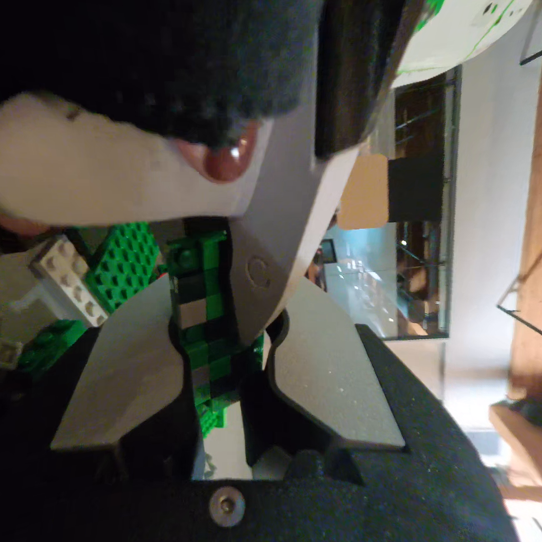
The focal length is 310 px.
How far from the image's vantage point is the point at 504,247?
3.79 meters

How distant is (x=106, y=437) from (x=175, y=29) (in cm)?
6.7

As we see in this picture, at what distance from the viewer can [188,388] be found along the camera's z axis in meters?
0.07

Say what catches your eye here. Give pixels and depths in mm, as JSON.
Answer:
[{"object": "grey studded brick", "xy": [66, 275], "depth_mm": 98}]

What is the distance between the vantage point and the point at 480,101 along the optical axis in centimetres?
346.8

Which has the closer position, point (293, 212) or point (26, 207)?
point (26, 207)

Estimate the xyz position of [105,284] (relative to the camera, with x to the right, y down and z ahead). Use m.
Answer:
(-0.066, 0.006, 0.114)

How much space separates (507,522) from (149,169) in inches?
3.12

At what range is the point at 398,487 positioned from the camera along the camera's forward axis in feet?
0.18

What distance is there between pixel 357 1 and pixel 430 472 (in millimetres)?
77

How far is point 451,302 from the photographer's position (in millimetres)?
4003

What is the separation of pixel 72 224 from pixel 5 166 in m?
0.01

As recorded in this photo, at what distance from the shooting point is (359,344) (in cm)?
8.9

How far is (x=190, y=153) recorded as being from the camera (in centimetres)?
4.3

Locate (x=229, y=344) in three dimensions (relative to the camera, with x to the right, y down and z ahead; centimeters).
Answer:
(-1.4, 2.4, 9.8)

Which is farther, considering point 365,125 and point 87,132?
point 365,125

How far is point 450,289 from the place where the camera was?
395.0 centimetres

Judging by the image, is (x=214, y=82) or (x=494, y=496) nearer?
(x=214, y=82)
